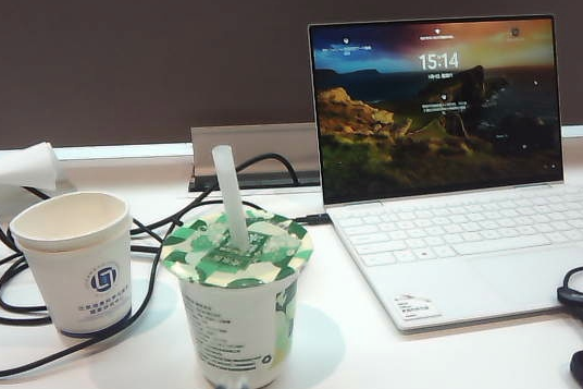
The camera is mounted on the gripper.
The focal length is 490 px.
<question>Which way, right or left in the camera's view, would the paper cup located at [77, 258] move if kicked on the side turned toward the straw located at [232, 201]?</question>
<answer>Left.</answer>
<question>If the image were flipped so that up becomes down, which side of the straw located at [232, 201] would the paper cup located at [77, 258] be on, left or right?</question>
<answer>Left.</answer>
